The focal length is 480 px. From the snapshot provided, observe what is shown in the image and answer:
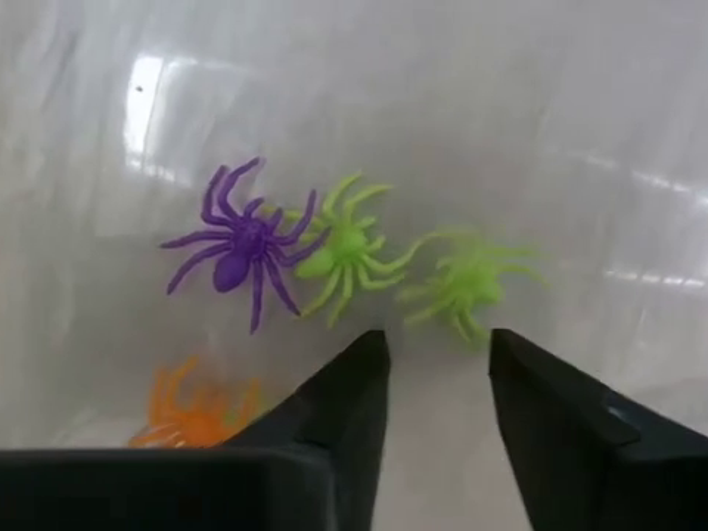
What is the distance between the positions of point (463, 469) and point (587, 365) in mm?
40

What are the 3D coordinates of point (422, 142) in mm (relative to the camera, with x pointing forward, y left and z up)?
(95, -14, 25)

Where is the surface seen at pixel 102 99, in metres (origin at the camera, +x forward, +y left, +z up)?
(0.080, 0.040, 0.027)

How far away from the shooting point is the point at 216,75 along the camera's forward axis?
0.084 metres

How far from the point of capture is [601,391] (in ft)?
0.233

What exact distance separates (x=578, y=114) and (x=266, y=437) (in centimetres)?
9.0

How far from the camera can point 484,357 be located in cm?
10.8

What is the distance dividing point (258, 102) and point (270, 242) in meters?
0.026

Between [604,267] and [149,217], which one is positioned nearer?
[149,217]

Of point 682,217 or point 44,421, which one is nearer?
point 44,421

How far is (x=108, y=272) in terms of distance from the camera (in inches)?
3.32

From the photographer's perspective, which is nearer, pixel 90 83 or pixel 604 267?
pixel 90 83

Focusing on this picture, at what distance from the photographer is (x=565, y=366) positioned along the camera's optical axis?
8.2 cm

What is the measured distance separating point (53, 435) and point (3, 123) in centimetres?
5.3

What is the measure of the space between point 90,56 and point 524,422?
9.5 centimetres

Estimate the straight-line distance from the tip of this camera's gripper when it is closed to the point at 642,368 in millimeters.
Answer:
55

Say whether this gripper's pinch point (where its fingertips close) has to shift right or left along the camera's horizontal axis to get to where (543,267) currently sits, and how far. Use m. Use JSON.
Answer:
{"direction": "right", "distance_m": 0.024}

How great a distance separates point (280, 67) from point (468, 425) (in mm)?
87

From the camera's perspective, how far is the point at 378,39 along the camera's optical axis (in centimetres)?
9.0

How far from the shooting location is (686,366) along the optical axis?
0.117 m

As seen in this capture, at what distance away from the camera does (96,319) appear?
0.279 ft

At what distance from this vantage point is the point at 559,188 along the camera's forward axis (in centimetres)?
10.3

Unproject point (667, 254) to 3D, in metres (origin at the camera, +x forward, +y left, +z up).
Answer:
(0.110, -0.077, 0.003)

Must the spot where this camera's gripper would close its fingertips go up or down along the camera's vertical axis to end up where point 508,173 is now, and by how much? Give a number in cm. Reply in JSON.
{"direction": "up", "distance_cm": 4.0}

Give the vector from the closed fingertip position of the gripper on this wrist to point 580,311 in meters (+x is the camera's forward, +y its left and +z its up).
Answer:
(0.002, -0.035, 0.009)
